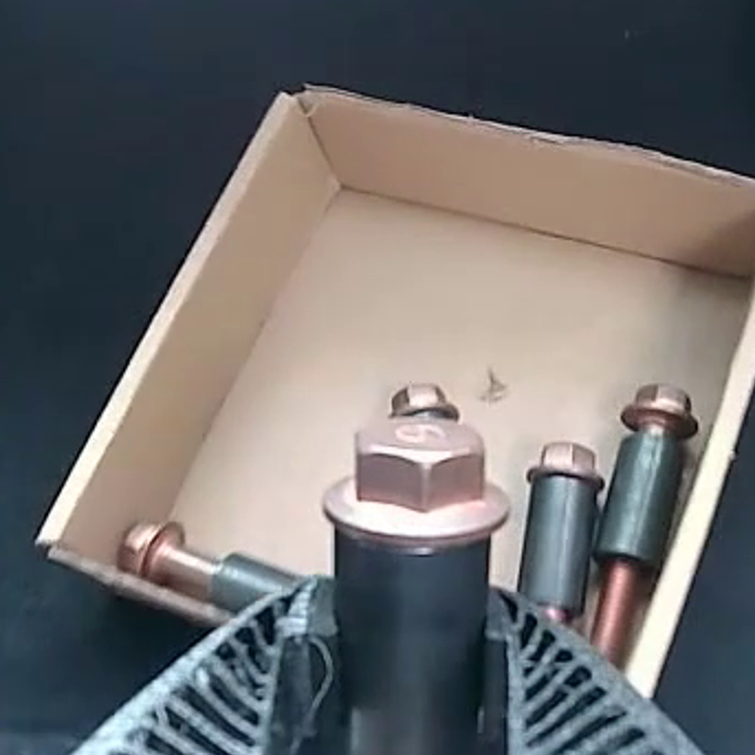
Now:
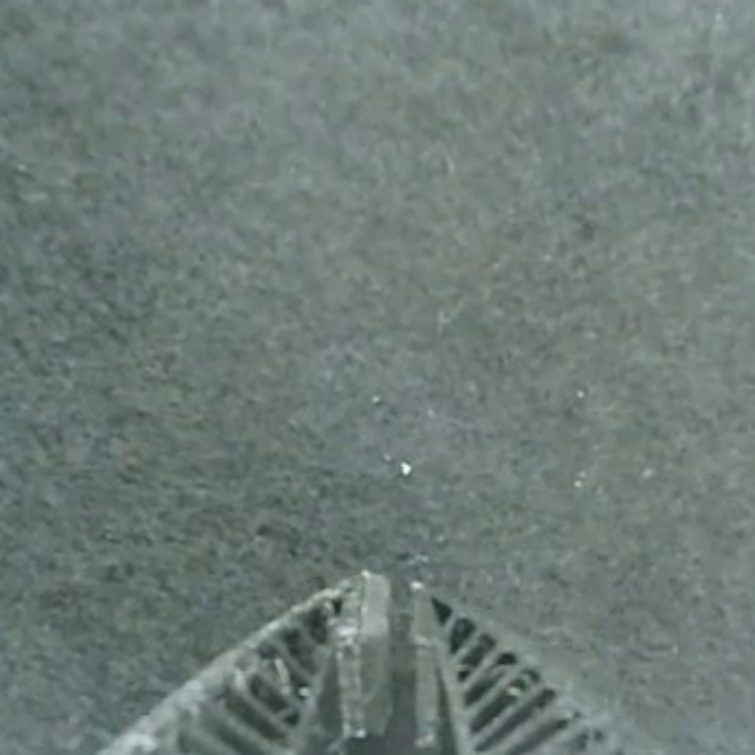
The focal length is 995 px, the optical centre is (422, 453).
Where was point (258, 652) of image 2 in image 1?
on the gripper
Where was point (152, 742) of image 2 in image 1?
on the gripper
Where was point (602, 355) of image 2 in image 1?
out of view
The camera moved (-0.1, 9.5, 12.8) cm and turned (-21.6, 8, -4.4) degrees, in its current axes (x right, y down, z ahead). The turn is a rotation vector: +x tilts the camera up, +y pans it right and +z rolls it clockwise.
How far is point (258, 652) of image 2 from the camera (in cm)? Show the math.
In image 1: it moves with the camera, so can't triangulate
Estimated depth ≈ 11.2 cm
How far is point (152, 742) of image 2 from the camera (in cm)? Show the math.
In image 1: it moves with the camera, so can't triangulate
Estimated depth ≈ 9.7 cm
